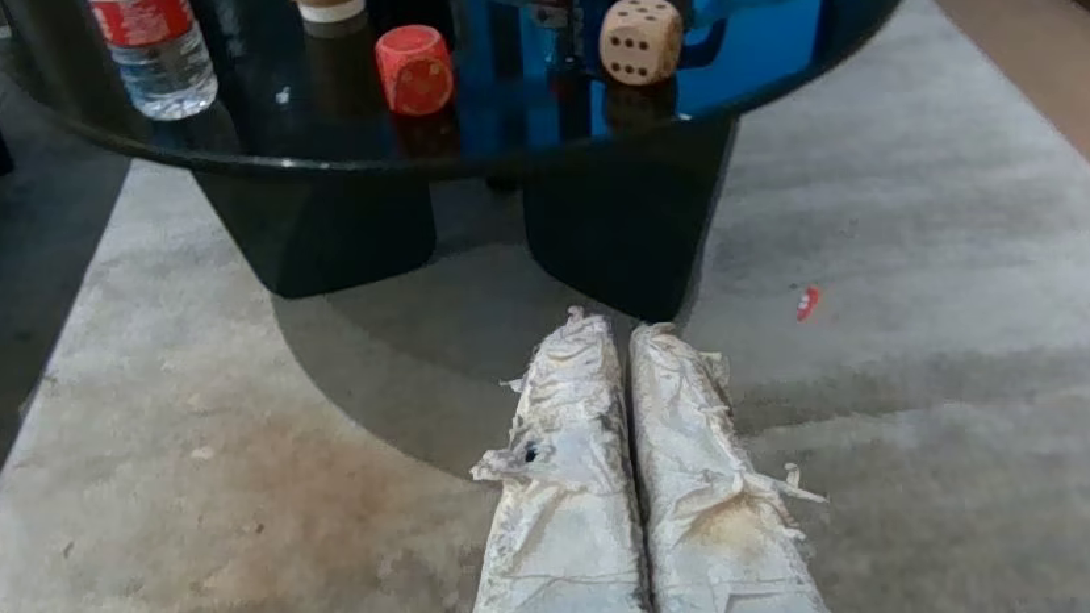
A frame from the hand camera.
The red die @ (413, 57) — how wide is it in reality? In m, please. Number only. 0.052
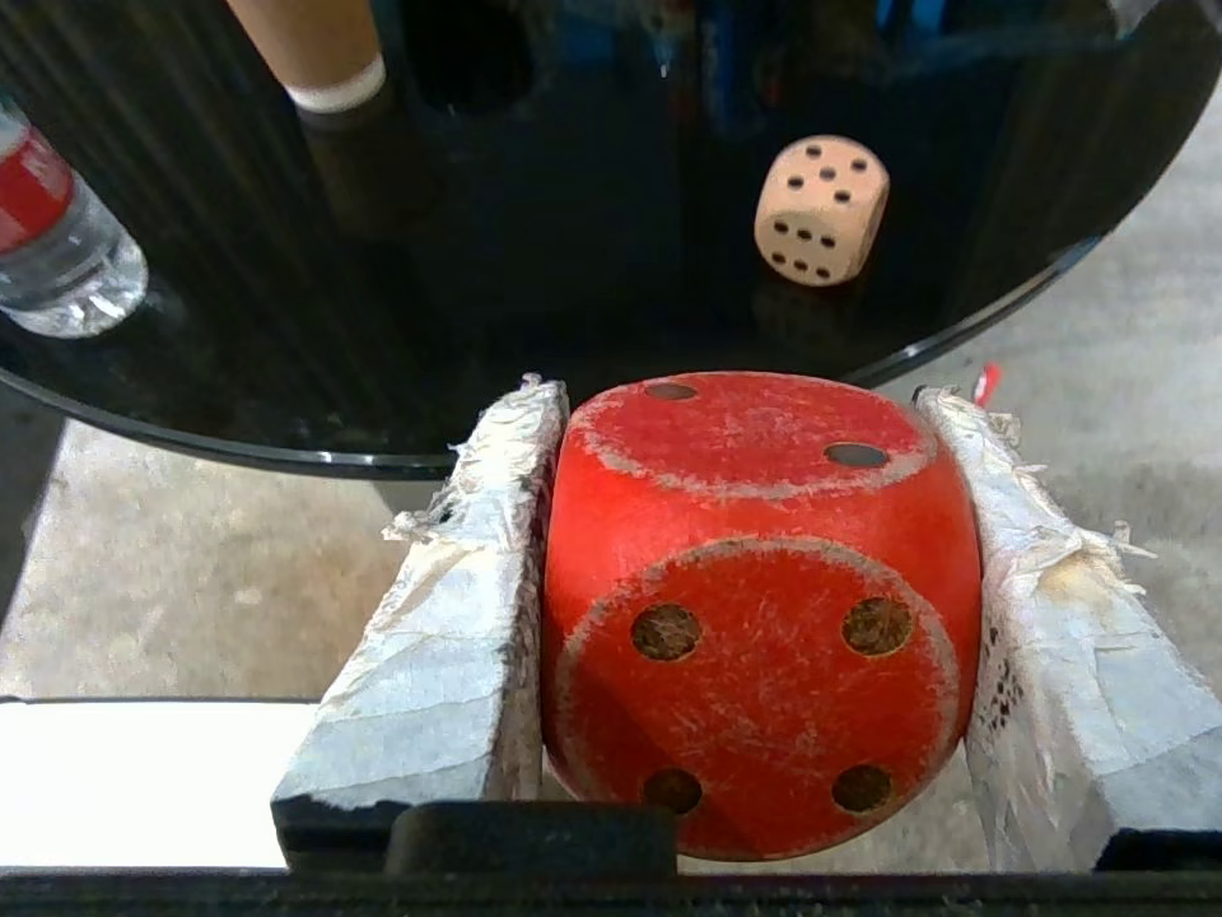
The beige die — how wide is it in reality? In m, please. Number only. 0.054
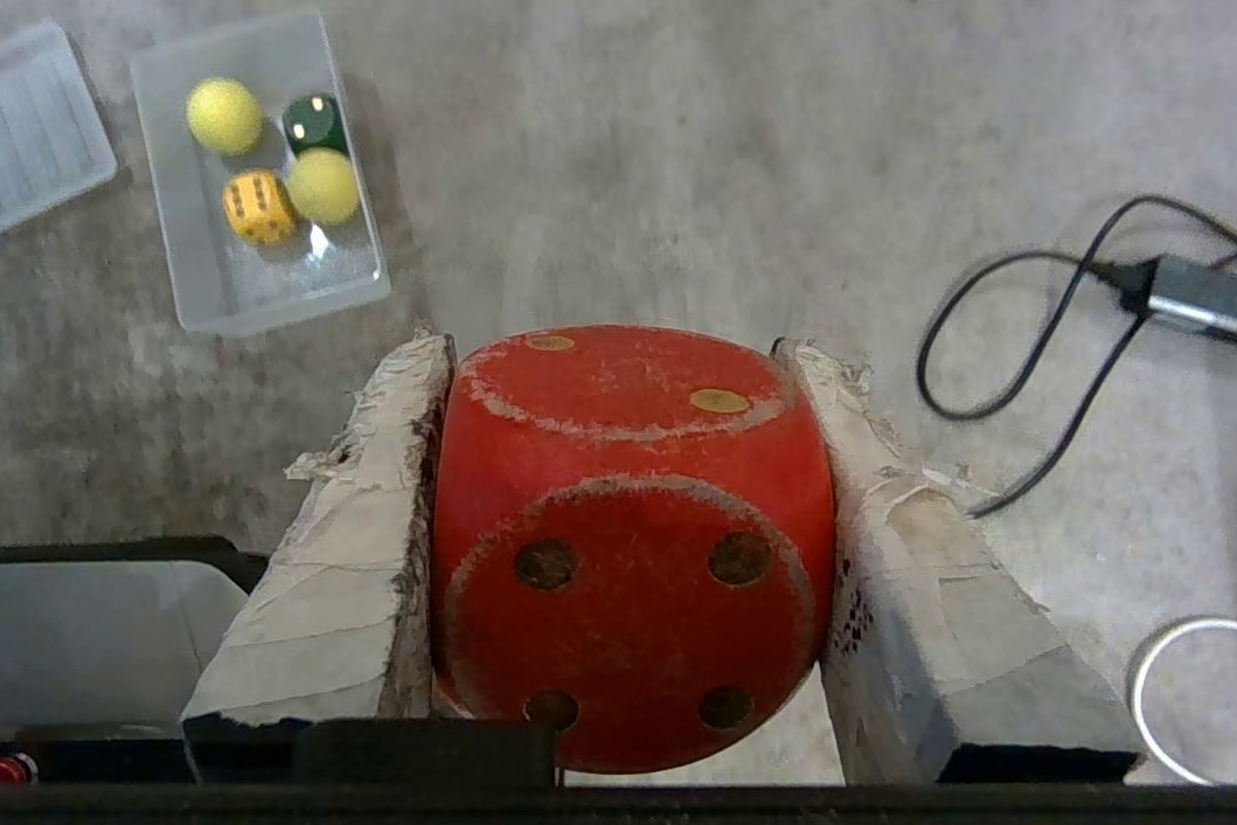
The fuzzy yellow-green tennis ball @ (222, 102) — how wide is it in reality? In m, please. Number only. 0.067
